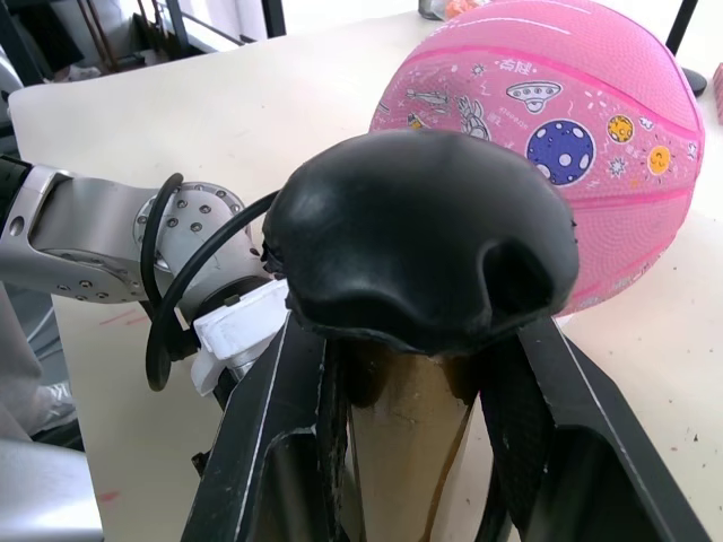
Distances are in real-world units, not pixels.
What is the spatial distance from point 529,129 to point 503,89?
0.021m

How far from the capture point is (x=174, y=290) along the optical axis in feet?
0.605

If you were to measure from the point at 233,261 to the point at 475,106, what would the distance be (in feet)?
0.432

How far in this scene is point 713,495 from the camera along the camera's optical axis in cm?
19.5

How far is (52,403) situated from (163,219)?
98.5 cm

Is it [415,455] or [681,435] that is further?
[681,435]

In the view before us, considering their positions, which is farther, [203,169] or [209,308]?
[203,169]

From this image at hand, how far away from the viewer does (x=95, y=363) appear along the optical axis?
0.869 feet

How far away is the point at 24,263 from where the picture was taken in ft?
0.669

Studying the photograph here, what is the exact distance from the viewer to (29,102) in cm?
57.6

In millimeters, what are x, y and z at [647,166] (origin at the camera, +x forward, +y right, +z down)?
(184, 123, -43)

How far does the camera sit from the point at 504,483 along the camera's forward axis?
7.6cm

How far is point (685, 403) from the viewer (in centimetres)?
22.6

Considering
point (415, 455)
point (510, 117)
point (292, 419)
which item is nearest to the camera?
point (292, 419)

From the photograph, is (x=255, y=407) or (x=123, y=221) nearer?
(x=255, y=407)

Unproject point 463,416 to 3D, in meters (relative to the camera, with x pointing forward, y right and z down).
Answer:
(0.083, 0.020, 0.028)

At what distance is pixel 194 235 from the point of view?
219 mm

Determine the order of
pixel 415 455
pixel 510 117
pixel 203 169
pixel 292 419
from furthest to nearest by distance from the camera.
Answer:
pixel 203 169 > pixel 510 117 > pixel 415 455 > pixel 292 419

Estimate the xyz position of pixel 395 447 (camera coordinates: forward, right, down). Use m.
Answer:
(0.084, 0.007, 0.034)

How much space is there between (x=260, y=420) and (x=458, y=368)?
0.109 feet

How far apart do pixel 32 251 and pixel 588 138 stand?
251 millimetres

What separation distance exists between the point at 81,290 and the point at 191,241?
0.202 feet

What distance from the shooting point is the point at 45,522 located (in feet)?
1.033
